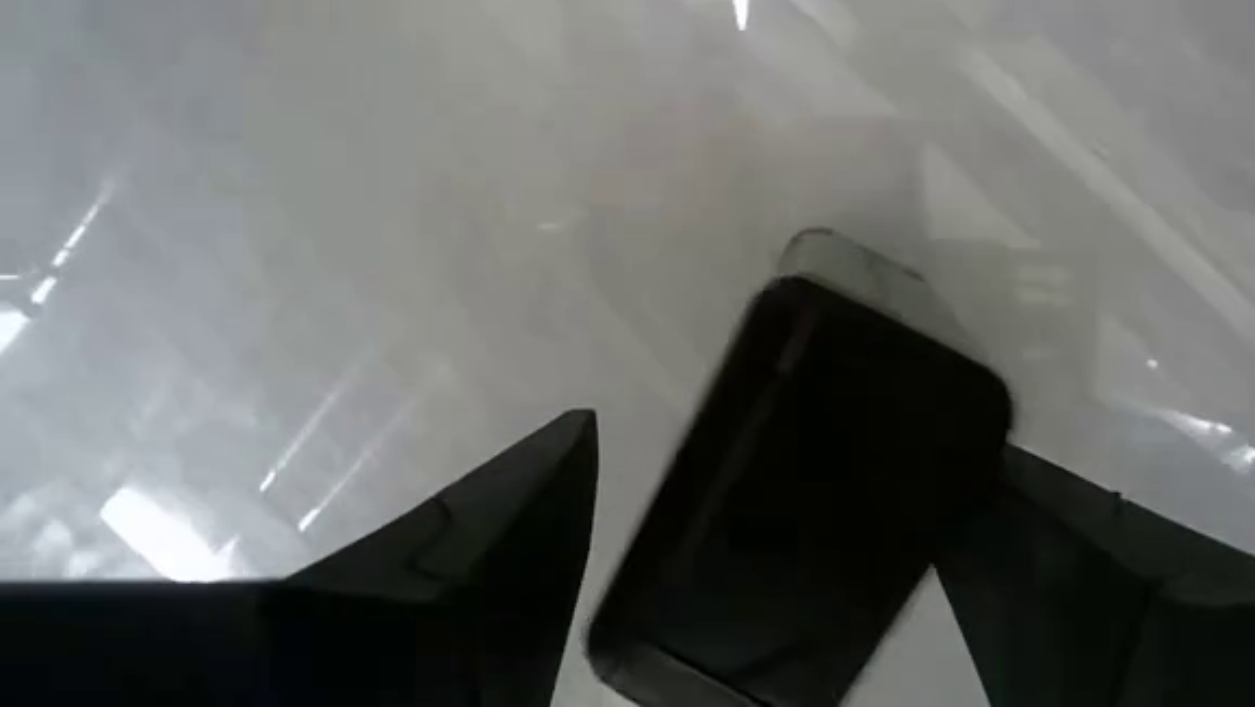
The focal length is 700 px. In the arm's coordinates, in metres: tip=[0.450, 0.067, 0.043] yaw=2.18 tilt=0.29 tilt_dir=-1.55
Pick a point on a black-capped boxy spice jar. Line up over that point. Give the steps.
Black-capped boxy spice jar: at (803, 493)
Spot straight below the gripper: (762, 445)
Gap right in the image ≈ 0.008 m
Gap up in the image ≈ 0.001 m
Image right, in the arm's axes = (cos(yaw), sin(yaw)) = (cos(2.18), sin(2.18)) = (-0.572, 0.820)
Image up, in the arm's axes = (-sin(yaw), cos(yaw)) = (-0.820, -0.572)
Move = gap right × image right + gap up × image up = 0.008 × (-0.572, 0.820) + 0.001 × (-0.820, -0.572) = (-0.005, 0.006) m
Target = tip + move = (0.450, 0.067) + (-0.005, 0.006) = (0.445, 0.073) m
Length of the move = √((-0.005)² + 0.006²) = 0.008 m
Lined up before moving (within 0.02 m)? 0.008 < 0.02, so yes
